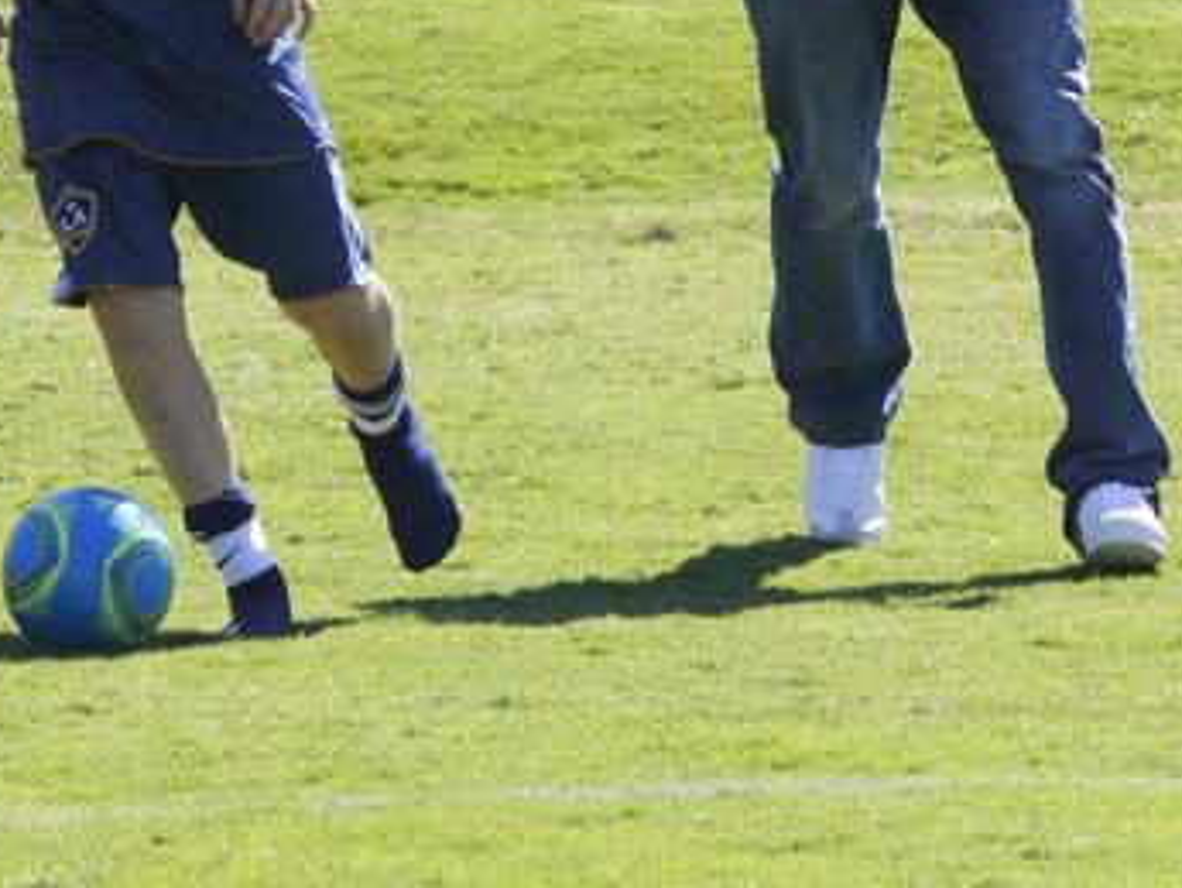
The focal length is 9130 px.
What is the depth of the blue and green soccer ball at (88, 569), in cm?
1454.7
